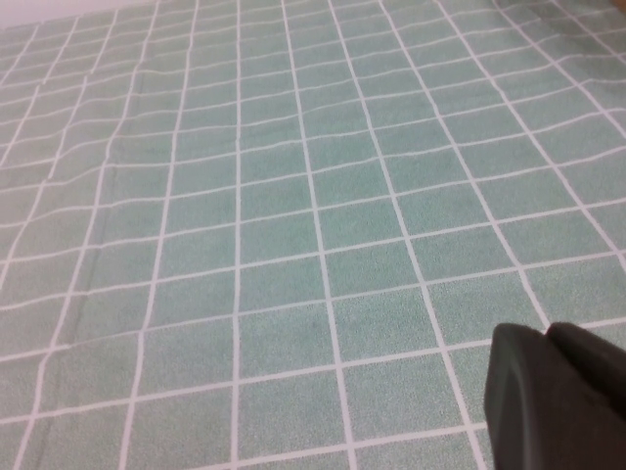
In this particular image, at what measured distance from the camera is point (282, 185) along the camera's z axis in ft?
1.236

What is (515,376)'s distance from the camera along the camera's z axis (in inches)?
3.73

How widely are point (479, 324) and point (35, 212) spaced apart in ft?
0.965

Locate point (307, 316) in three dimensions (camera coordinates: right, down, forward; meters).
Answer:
(-0.001, 0.037, 0.293)

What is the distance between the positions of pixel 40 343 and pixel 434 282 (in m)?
0.204

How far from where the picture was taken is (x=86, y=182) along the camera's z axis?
1.359ft

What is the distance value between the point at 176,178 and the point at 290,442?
217 mm

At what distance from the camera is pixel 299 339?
11.13 inches

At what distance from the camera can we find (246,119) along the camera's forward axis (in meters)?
0.444

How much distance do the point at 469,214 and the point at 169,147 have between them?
224mm

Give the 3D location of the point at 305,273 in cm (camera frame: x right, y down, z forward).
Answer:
(-0.2, 1.6, 31.5)

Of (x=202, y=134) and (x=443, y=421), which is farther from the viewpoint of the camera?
(x=202, y=134)

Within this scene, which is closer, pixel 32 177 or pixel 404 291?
pixel 404 291

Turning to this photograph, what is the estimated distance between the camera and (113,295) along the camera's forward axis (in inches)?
12.84

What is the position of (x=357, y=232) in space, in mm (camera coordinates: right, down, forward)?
(27, -6, 332)

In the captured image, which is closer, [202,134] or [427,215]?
[427,215]

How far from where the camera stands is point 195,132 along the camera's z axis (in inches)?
17.40

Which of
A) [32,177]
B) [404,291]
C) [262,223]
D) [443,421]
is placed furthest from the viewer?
[32,177]

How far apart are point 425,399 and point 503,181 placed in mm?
151

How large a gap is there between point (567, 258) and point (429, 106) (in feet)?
0.547

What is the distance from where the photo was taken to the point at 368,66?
474 mm

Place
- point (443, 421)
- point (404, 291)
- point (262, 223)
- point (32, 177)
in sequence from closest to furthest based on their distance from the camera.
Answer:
point (443, 421)
point (404, 291)
point (262, 223)
point (32, 177)

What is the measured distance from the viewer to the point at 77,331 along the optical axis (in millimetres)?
310
